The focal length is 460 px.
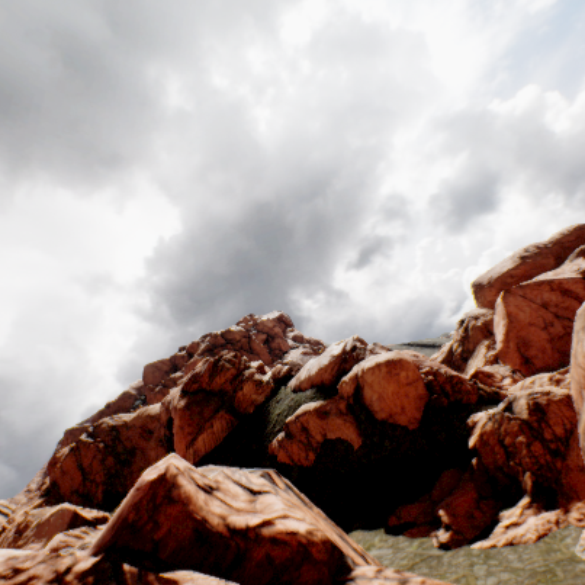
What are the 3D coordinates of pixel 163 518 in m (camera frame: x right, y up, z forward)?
(-3.63, -6.29, 13.10)

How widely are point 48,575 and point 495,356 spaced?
65772mm

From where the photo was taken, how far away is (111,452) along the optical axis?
6189 centimetres

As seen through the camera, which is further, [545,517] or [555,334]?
[555,334]

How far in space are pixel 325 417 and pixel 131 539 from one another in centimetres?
2529

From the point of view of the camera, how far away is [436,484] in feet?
94.1

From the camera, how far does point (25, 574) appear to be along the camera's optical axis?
1022cm

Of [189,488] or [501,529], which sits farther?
[501,529]

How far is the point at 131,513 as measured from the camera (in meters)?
13.1

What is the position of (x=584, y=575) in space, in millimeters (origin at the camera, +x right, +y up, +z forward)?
(10472, -10197, 17753)

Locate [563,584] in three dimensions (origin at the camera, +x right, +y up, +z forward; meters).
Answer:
(9.67, -10.43, 17.61)

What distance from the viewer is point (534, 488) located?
78.6 ft

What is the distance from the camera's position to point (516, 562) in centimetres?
1994

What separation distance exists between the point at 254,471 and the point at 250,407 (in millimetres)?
29342

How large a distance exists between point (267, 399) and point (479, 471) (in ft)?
81.3

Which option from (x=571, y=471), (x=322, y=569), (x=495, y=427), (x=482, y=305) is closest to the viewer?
(x=322, y=569)

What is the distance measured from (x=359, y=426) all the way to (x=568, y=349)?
3486 cm

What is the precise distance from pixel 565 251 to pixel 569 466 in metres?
57.5

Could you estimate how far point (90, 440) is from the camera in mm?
63890

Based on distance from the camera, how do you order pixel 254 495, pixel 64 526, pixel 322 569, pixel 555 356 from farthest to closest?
pixel 555 356
pixel 64 526
pixel 254 495
pixel 322 569

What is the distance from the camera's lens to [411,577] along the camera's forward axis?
14.3 metres

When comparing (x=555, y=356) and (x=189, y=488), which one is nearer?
(x=189, y=488)

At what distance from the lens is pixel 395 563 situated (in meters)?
23.1
